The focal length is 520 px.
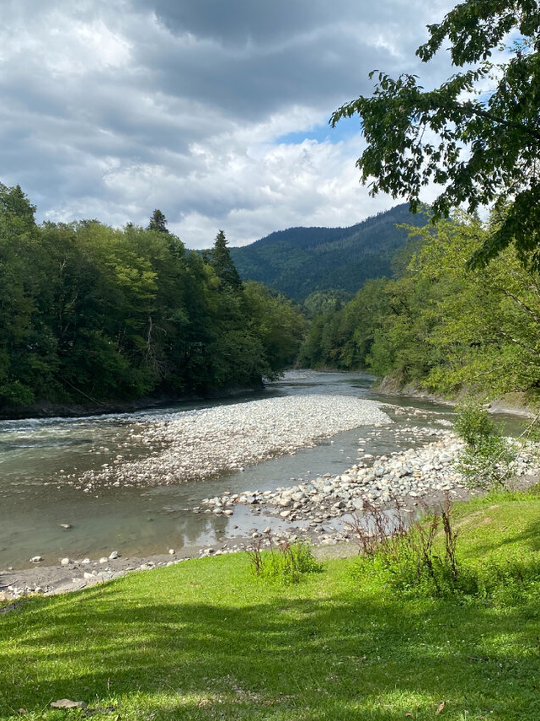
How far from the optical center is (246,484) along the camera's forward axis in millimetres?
21327

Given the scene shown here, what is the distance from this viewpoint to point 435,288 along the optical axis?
192 feet

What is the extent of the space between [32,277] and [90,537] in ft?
117

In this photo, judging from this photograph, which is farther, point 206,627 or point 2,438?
point 2,438

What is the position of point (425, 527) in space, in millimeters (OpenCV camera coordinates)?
(3759, 4004, 12949)

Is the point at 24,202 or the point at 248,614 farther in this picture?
the point at 24,202

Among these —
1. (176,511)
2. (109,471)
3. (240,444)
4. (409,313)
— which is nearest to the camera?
(176,511)

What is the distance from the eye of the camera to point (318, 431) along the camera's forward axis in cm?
3316

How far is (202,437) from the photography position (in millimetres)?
31848

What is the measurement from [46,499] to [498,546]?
15.7 meters

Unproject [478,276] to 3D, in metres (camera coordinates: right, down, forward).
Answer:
(5.63, -2.29, 14.06)

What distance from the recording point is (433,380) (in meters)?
15.9

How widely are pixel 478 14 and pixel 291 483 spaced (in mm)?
17343

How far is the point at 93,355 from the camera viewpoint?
165ft

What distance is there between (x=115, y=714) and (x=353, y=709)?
212 centimetres

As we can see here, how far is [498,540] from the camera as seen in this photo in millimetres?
10961

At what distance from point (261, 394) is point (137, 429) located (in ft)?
102

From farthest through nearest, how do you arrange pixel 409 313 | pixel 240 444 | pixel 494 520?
pixel 409 313
pixel 240 444
pixel 494 520

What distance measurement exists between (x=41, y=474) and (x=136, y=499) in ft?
19.8

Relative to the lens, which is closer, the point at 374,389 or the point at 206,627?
the point at 206,627

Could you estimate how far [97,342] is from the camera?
50.7m

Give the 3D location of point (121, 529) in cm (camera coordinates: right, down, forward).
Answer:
(-463, 525, 1665)

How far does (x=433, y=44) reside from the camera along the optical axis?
284 inches
